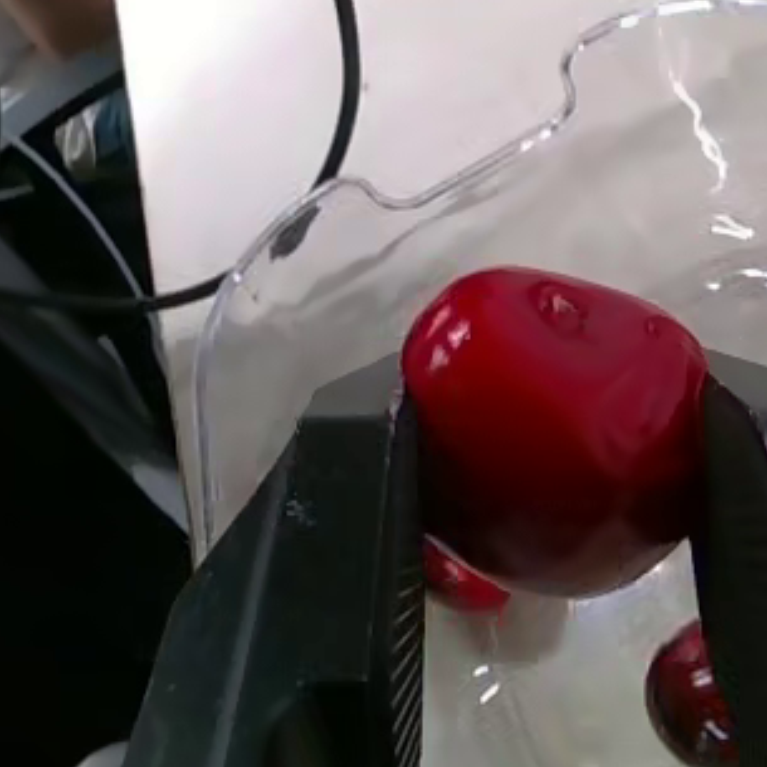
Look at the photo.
Width-wise, the red cherry @ (554, 388) comes in at 2.4 cm.
The bowl @ (728, 172) and the red cherry @ (554, 388) are 20.5 cm apart.
The nearer to the camera, of the red cherry @ (554, 388) and the bowl @ (728, 172), is the red cherry.
